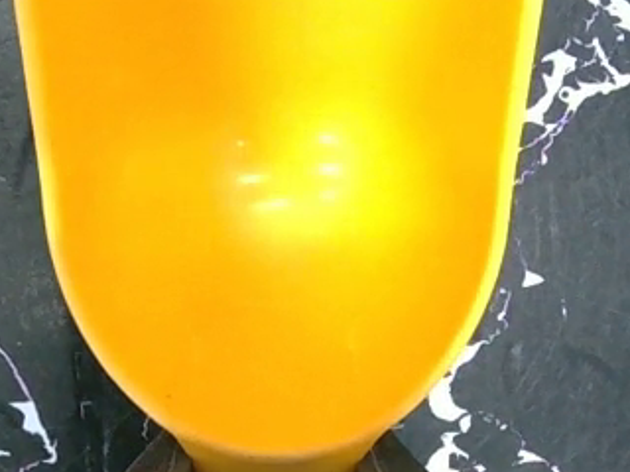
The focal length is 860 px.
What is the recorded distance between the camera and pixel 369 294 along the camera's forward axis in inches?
4.39

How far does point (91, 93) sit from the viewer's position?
10.6 centimetres

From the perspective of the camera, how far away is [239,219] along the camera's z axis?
10.9cm

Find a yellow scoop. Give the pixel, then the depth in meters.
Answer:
[280, 138], 0.109 meters

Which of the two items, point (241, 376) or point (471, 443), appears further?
point (471, 443)

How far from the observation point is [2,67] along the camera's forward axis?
137mm

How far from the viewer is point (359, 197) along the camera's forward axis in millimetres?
111

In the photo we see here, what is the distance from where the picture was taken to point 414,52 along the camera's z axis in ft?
0.35

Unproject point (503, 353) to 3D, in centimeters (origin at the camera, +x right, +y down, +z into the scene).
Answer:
(3.6, 2.3, 16.5)

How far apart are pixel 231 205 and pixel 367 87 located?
0.02m

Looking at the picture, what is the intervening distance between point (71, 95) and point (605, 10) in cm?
9.4

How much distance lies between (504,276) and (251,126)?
0.07 metres

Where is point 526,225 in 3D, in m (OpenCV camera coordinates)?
(0.039, -0.002, 0.159)

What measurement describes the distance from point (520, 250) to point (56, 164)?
0.292ft

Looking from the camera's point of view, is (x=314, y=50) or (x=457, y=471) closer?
(x=314, y=50)

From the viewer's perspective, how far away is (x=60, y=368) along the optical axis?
0.496 ft

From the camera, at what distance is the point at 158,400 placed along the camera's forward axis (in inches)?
4.39
